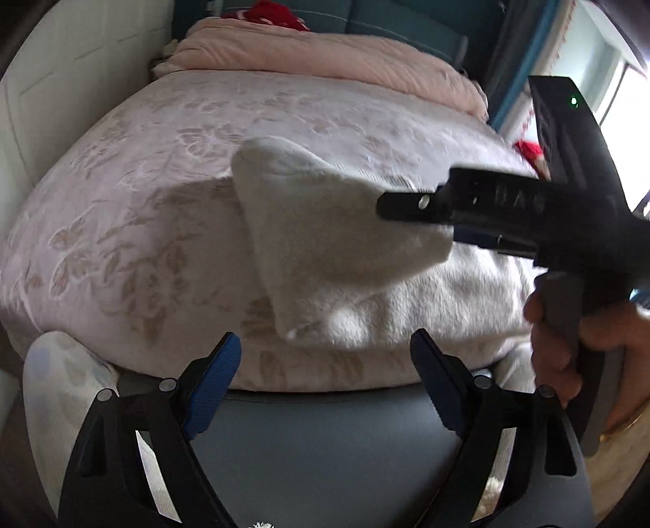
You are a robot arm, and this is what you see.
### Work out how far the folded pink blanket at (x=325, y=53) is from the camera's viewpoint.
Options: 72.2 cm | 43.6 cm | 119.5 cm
72.2 cm

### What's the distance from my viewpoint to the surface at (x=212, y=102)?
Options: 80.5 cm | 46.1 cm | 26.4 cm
46.1 cm

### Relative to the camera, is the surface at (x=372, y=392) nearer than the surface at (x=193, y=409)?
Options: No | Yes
No

